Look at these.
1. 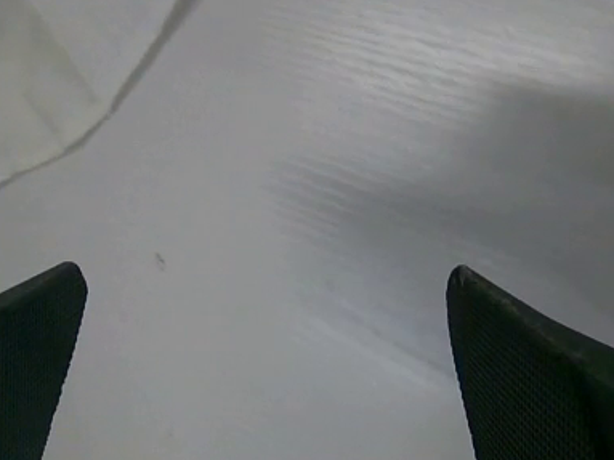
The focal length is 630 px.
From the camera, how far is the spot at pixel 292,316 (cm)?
23.7 centimeters
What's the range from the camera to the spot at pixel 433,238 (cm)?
20.3 centimeters
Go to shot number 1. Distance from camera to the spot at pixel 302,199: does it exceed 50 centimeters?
no
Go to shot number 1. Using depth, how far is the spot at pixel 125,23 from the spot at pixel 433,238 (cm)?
14.3 centimeters
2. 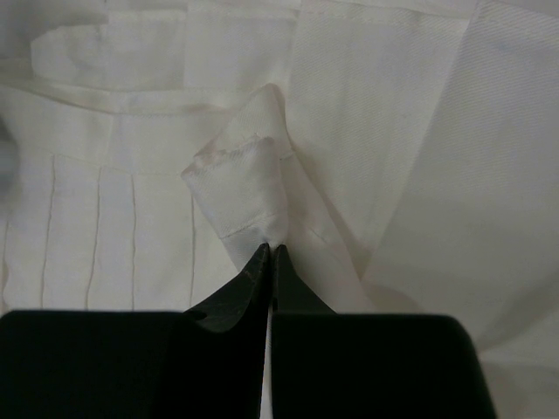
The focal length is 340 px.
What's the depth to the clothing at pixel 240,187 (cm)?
15.4 centimeters
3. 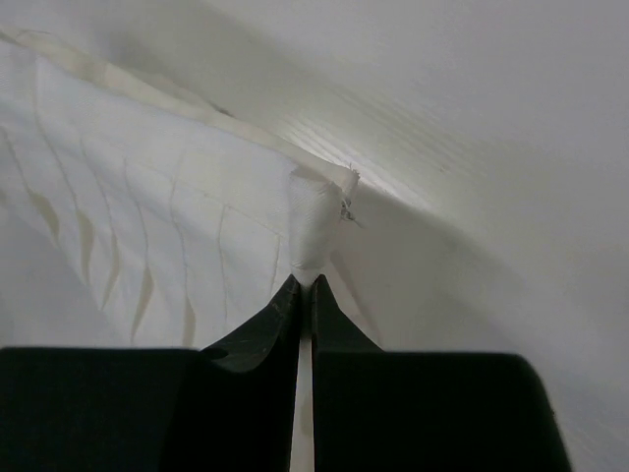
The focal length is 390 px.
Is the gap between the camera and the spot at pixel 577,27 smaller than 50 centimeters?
yes
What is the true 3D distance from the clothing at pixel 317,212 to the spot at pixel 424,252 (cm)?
13.8 centimeters
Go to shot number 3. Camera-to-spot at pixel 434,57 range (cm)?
24.8 centimeters
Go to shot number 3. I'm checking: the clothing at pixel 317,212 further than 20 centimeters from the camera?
no
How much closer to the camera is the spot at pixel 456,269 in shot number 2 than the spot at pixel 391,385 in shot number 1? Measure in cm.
6.9 centimeters
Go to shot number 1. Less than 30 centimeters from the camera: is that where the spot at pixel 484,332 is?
yes
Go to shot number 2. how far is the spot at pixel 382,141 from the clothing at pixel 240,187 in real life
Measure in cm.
7.0 centimeters
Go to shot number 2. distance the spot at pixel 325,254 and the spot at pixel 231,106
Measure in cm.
9.4 centimeters
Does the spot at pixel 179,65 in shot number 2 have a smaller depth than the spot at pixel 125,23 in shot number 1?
yes
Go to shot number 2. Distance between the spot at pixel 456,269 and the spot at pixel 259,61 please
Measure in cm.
14.1 centimeters
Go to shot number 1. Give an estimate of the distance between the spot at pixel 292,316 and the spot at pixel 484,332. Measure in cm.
12.3 centimeters
